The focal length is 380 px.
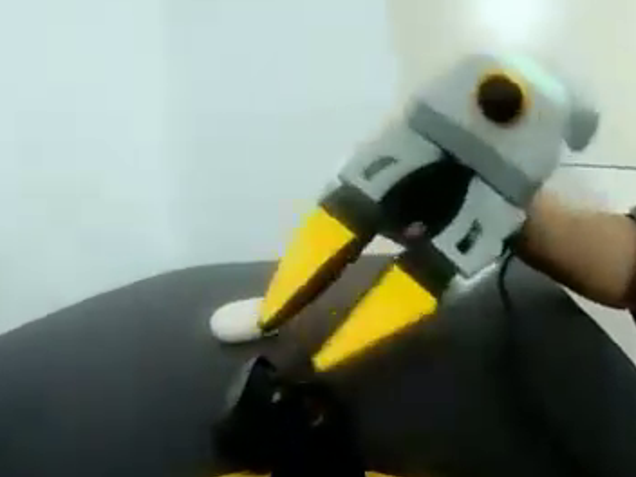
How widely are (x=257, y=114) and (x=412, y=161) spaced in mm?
589

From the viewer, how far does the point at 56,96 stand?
1.718 ft

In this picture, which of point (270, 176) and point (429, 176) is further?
point (270, 176)

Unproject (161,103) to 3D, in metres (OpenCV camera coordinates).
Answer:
(-0.335, -0.303, 0.752)

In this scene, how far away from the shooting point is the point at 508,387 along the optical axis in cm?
17.2

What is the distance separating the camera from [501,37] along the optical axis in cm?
53.6

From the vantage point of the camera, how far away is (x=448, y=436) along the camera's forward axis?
14.2 cm

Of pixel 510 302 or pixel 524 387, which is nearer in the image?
pixel 524 387

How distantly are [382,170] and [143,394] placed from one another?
19.2 cm

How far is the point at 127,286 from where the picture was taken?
636 mm

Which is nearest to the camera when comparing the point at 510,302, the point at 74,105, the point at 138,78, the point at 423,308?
the point at 423,308

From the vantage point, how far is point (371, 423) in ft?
0.528

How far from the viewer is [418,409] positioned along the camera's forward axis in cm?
16.8

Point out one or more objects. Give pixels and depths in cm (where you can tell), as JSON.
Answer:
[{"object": "round black mat", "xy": [0, 448]}, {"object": "small white earphone", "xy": [239, 320], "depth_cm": 28.5}, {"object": "small black charging case", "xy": [271, 416]}, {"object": "white table", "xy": [0, 123]}]

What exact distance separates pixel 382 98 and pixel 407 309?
57.2cm

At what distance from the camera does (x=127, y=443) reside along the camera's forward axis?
154mm

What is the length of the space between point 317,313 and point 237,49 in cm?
59.1

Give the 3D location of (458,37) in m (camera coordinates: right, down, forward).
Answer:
(0.235, -0.354, 0.562)
